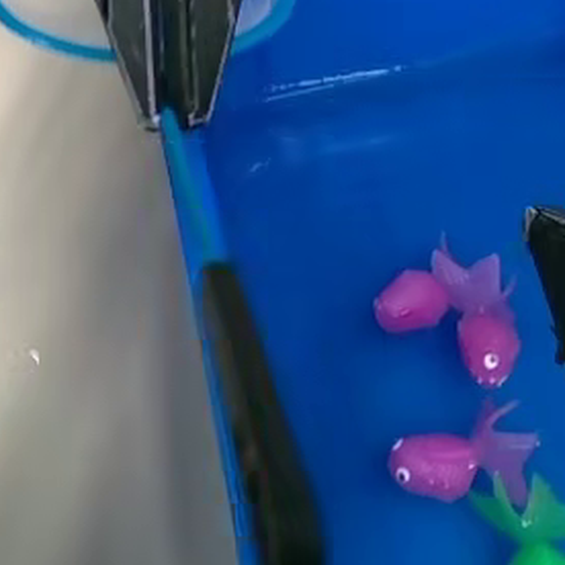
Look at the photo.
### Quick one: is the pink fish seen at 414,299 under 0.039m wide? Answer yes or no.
yes

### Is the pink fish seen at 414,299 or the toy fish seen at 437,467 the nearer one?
the toy fish

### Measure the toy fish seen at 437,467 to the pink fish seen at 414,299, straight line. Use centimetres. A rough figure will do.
approx. 5cm

